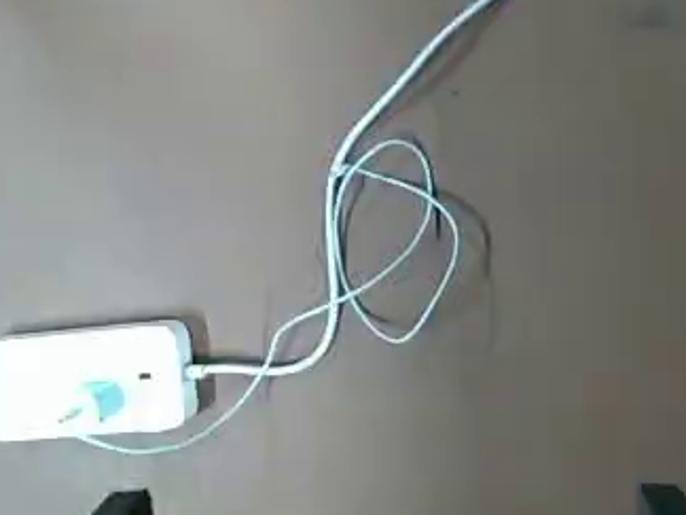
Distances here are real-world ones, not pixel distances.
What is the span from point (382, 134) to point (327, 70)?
0.228 feet

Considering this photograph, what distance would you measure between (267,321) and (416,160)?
18.6cm

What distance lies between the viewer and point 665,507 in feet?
0.40

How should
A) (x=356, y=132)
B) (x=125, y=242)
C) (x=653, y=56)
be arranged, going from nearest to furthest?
(x=653, y=56) < (x=356, y=132) < (x=125, y=242)

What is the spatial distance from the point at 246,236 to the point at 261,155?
2.71 inches

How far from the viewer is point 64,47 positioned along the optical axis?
727 millimetres

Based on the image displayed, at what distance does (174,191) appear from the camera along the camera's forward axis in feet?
2.35

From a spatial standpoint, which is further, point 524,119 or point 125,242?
point 125,242

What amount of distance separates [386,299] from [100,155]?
276 mm

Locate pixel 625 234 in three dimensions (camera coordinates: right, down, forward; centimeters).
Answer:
(22.4, -1.8, 63.0)

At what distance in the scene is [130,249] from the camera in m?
0.73

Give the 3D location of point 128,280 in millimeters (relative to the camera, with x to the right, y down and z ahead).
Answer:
(-182, 19, 737)

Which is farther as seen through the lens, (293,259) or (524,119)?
(293,259)

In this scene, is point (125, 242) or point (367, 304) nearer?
point (367, 304)

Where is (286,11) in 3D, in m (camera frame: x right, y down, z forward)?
(-0.045, -0.203, 0.675)

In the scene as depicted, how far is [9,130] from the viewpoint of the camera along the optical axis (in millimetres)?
748

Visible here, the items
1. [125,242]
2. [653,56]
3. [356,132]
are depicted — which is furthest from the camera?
[125,242]

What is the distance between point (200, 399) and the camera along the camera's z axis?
2.408 feet

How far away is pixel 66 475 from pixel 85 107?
12.81 inches

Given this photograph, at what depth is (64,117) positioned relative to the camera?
0.73m

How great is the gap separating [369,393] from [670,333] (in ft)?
0.82

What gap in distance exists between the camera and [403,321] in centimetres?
68.2

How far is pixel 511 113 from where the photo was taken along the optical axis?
0.64 metres
